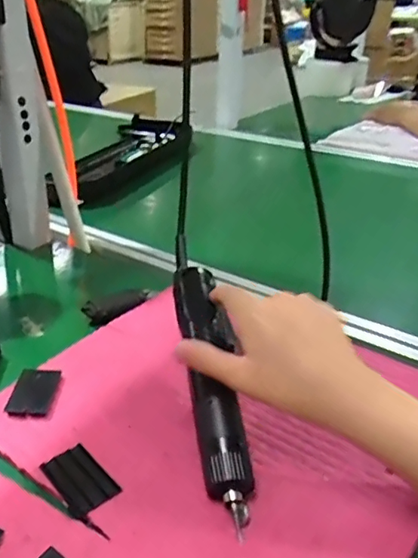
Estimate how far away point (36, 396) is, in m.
0.458
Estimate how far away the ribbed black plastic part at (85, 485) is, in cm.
38.3
